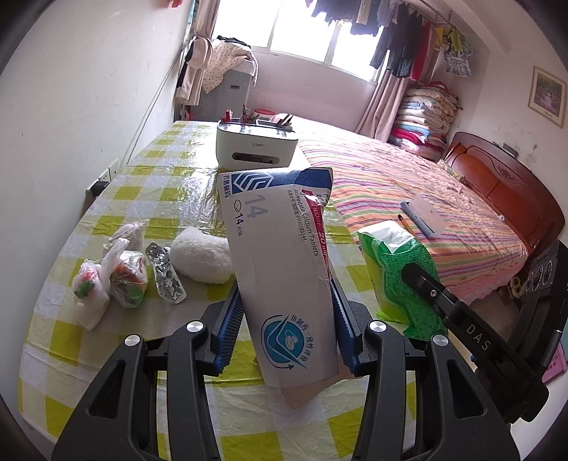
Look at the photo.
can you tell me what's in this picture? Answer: a black gripper is over a table with a checked cloth and some small items on it, with a bed, folded fabrics and hanging clothes in the room behind.
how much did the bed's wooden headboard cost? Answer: can't tell from the photo
Report the depth value at the fluffy white wad @ (x=202, y=261). Reply in plain English. Answer: Around 0.254 meters.
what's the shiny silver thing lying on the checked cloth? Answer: a foil blister strip
